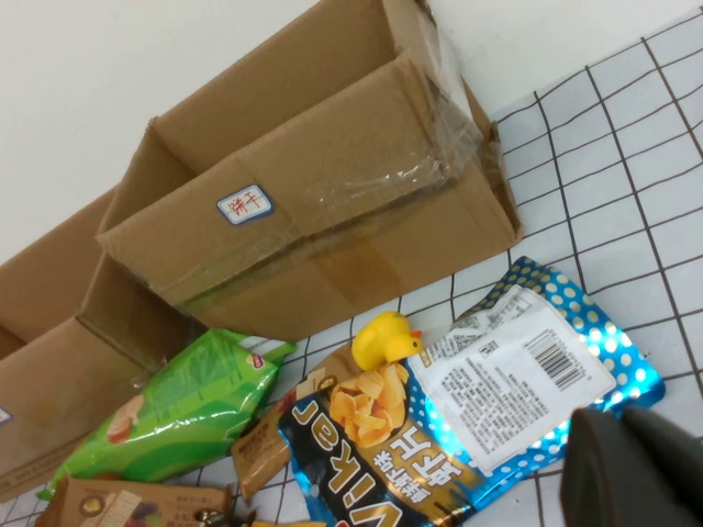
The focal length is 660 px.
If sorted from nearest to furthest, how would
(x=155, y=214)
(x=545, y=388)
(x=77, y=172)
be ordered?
(x=545, y=388) < (x=155, y=214) < (x=77, y=172)

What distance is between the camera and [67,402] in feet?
2.01

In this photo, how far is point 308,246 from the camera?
0.51 metres

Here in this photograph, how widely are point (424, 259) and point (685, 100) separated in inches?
9.19

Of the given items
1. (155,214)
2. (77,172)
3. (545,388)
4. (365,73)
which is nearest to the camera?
(545,388)

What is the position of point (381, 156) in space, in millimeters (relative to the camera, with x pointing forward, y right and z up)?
(445, 21, 81)

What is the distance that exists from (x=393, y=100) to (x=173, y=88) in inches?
11.84

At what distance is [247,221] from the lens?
489 millimetres

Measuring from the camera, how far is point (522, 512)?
37.6 centimetres

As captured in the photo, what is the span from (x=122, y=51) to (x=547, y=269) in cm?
43.3

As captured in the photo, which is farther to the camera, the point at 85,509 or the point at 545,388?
the point at 85,509

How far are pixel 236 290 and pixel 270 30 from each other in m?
0.24

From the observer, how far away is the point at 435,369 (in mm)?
403

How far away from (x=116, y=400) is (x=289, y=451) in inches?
8.87

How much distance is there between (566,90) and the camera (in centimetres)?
61.0

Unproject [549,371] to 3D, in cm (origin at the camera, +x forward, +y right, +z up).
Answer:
(37.6, 11.2, -5.3)

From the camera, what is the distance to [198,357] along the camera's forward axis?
53.6 centimetres

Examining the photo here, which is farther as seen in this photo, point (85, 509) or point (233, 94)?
point (233, 94)

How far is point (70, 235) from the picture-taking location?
0.74m

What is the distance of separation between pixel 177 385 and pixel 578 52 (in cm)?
45.5

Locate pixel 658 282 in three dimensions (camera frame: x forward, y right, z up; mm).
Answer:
(425, 194, -3)

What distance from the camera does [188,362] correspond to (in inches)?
21.17
